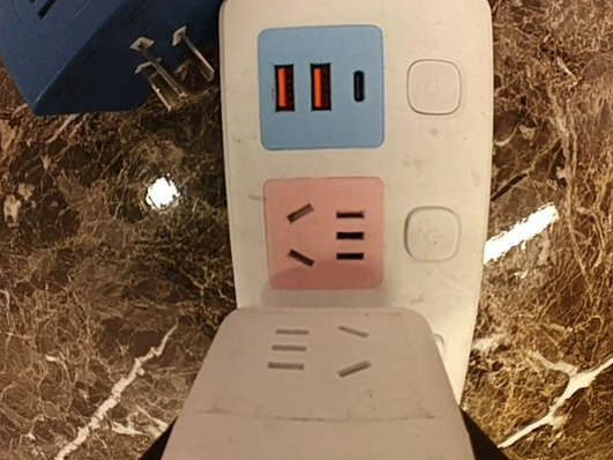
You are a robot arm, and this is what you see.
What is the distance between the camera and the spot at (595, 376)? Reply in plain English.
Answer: The camera is 15.7 cm from the spot at (595, 376).
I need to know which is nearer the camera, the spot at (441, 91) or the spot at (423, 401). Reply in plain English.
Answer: The spot at (423, 401) is closer.
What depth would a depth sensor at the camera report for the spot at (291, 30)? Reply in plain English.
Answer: It's roughly 9.7 cm from the lens.
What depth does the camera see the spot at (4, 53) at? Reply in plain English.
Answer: That's 7.6 cm.
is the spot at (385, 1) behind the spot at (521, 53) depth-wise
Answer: No
